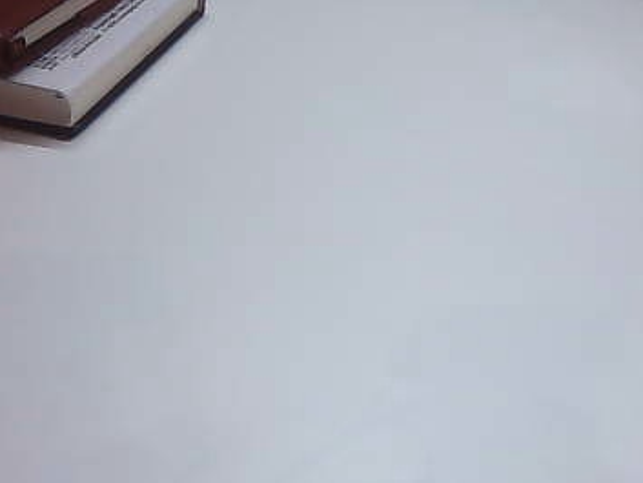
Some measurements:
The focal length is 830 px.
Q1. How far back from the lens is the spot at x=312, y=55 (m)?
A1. It's 0.501m away.

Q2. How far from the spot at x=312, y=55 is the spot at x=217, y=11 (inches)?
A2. They're about 3.2in apart.

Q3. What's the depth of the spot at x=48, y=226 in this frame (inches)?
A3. Somewhere near 13.6in.

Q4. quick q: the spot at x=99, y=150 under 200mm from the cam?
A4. Nope

